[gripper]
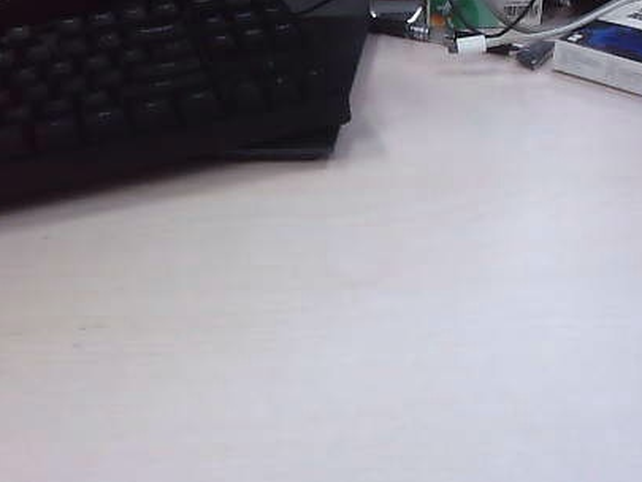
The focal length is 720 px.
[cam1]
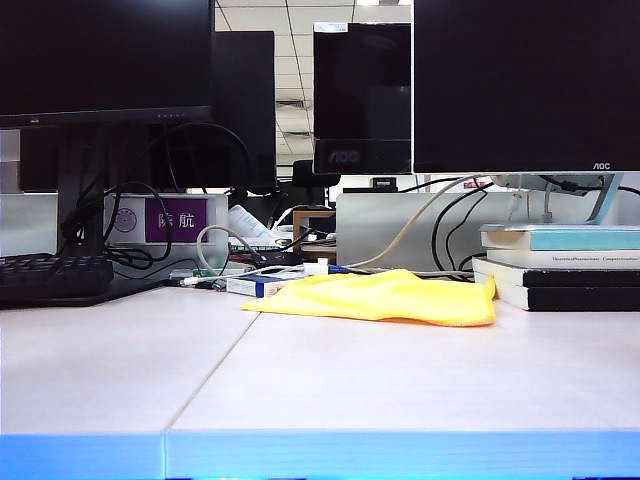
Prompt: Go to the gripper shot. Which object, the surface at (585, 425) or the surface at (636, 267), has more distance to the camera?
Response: The surface at (636, 267).

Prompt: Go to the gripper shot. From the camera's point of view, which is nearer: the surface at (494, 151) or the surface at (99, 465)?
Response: The surface at (99, 465).

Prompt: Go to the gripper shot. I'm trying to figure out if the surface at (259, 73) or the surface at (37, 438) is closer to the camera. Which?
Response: The surface at (37, 438).

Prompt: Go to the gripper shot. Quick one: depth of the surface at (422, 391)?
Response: 27.3cm.

